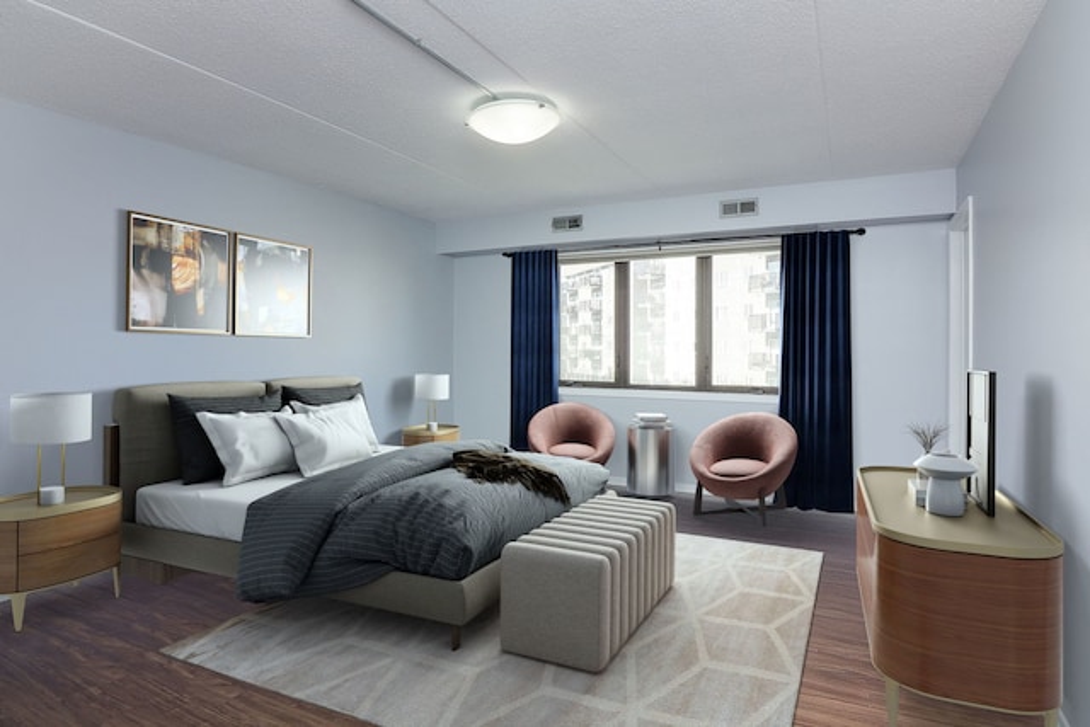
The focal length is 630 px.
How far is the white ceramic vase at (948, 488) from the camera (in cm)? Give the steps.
Edges: (944, 452), (944, 517)
True size ~ 24.8 cm
Size in pixels = 517 - 452 = 65 px
Depth = focal length * true size / size in pixels = 630 * 24.8 / 65 = 240.4 cm
